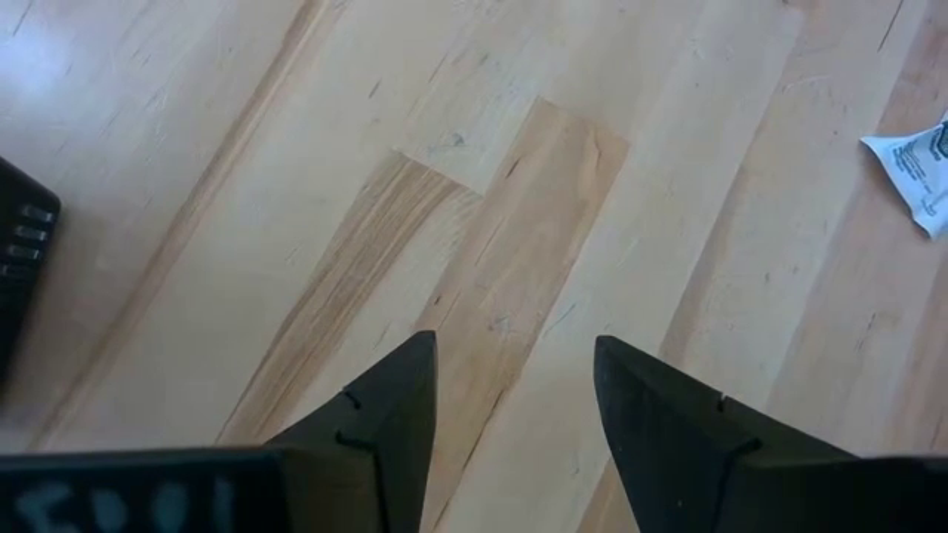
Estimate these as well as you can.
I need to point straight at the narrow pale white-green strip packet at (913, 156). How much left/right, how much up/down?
You'd go 16.8 cm right and 3.3 cm up.
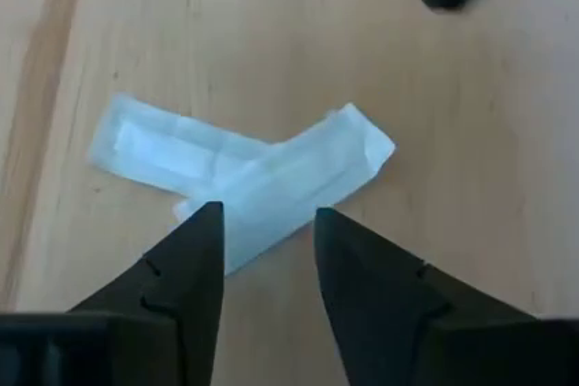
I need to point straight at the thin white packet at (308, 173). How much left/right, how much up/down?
You'd go 1.2 cm right and 0.7 cm up.
